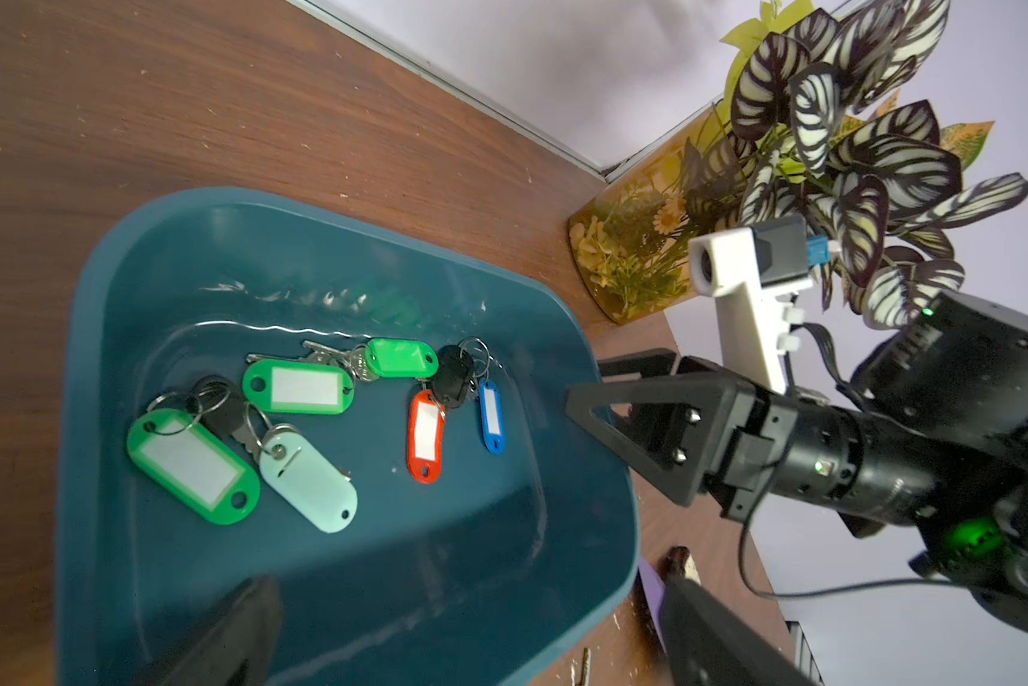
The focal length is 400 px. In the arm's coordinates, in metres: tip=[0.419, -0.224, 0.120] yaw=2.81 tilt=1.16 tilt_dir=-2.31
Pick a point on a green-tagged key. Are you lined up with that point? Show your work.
Green-tagged key: at (397, 358)
Spot straight below the gripper: (291, 596)
Gap right in the image ≈ 0.033 m
Gap up in the image ≈ 0.108 m
Image right, in the arm's axes = (cos(yaw), sin(yaw)) = (cos(2.81), sin(2.81)) = (-0.946, 0.326)
Image up, in the arm's axes = (-sin(yaw), cos(yaw)) = (-0.326, -0.946)
Move = gap right * image right + gap up * image up = 0.033 * (-0.946, 0.326) + 0.108 * (-0.326, -0.946) = (-0.066, -0.091) m
New position = tip + move = (0.419, -0.224) + (-0.066, -0.091) = (0.353, -0.315) m
Distance to move = sqrt((-0.066)^2 + (-0.091)^2) = 0.112 m
Lined up (within 0.02 m)? 0.112 >= 0.02, so no
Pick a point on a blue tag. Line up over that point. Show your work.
Blue tag: at (489, 393)
Spot straight below the gripper: (291, 596)
Gap right in the image ≈ 0.105 m
Gap up in the image ≈ 0.111 m
Image right, in the arm's axes = (cos(yaw), sin(yaw)) = (cos(2.81), sin(2.81)) = (-0.946, 0.326)
Image up, in the arm's axes = (-sin(yaw), cos(yaw)) = (-0.326, -0.946)
Move = gap right * image right + gap up * image up = 0.105 * (-0.946, 0.326) + 0.111 * (-0.326, -0.946) = (-0.136, -0.071) m
New position = tip + move = (0.419, -0.224) + (-0.136, -0.071) = (0.283, -0.295) m
Distance to move = sqrt((-0.136)^2 + (-0.071)^2) = 0.153 m
Lined up already (within 0.02 m)? 0.153 >= 0.02, so no
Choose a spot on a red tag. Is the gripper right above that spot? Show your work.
Red tag: at (426, 418)
Spot straight below the gripper: (291, 596)
Gap right in the image ≈ 0.057 m
Gap up in the image ≈ 0.083 m
Image right, in the arm's axes = (cos(yaw), sin(yaw)) = (cos(2.81), sin(2.81)) = (-0.946, 0.326)
Image up, in the arm's axes = (-sin(yaw), cos(yaw)) = (-0.326, -0.946)
Move = gap right * image right + gap up * image up = 0.057 * (-0.946, 0.326) + 0.083 * (-0.326, -0.946) = (-0.081, -0.060) m
New position = tip + move = (0.419, -0.224) + (-0.081, -0.060) = (0.338, -0.284) m
Distance to move = sqrt((-0.081)^2 + (-0.060)^2) = 0.101 m
Lined up (within 0.02 m)? 0.101 >= 0.02, so no
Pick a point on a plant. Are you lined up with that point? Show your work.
Plant: at (868, 176)
Spot straight below the gripper: (291, 596)
Gap right in the image ≈ 0.232 m
Gap up in the image ≈ 0.220 m
Image right, in the arm's axes = (cos(yaw), sin(yaw)) = (cos(2.81), sin(2.81)) = (-0.946, 0.326)
Image up, in the arm's axes = (-sin(yaw), cos(yaw)) = (-0.326, -0.946)
Move = gap right * image right + gap up * image up = 0.232 * (-0.946, 0.326) + 0.220 * (-0.326, -0.946) = (-0.291, -0.132) m
New position = tip + move = (0.419, -0.224) + (-0.291, -0.132) = (0.128, -0.356) m
Distance to move = sqrt((-0.291)^2 + (-0.132)^2) = 0.320 m
Lined up (within 0.02 m)? 0.320 >= 0.02, so no
